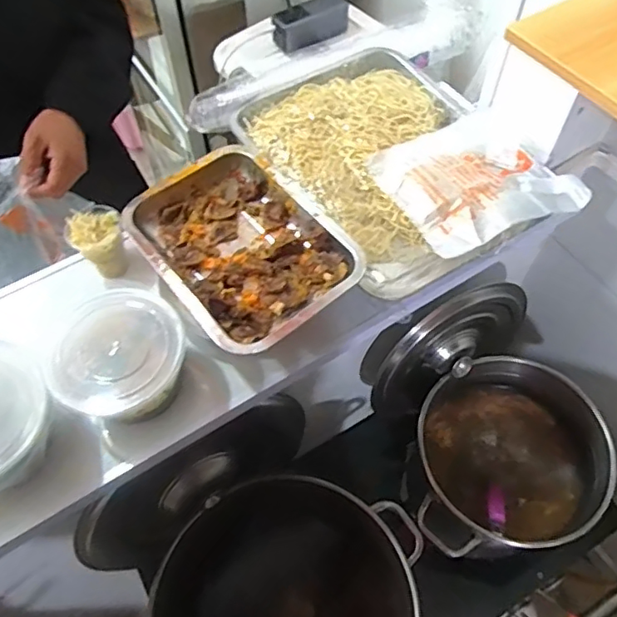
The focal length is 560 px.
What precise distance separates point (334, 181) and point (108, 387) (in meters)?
0.380

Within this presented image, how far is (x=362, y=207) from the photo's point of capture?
28.60 inches

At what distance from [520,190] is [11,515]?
67.0cm

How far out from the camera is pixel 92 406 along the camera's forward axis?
538 mm

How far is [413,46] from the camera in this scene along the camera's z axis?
877 millimetres

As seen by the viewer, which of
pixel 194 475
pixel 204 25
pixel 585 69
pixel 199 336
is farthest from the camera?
pixel 204 25

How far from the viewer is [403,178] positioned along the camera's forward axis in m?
0.708

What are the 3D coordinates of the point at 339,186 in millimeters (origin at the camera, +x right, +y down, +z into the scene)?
(40, -158, 732)

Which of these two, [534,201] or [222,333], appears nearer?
[222,333]

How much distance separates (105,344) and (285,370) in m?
0.196

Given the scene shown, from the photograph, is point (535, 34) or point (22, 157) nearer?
point (535, 34)

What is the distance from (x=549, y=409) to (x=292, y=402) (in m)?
0.496

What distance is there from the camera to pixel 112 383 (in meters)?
0.552

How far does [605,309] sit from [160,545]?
940mm

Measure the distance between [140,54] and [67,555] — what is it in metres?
1.391

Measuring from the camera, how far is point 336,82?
0.815m

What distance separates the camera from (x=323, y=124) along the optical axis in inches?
30.00

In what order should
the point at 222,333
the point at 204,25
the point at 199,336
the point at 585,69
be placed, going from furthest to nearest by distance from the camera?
1. the point at 204,25
2. the point at 199,336
3. the point at 222,333
4. the point at 585,69

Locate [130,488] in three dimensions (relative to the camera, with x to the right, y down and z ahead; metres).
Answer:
(-0.222, 0.225, 0.703)

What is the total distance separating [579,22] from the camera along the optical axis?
0.512 metres

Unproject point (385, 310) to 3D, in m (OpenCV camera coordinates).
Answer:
(0.091, 0.002, 0.668)

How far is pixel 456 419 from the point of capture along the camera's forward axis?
104.0 cm

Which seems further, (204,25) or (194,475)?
(204,25)
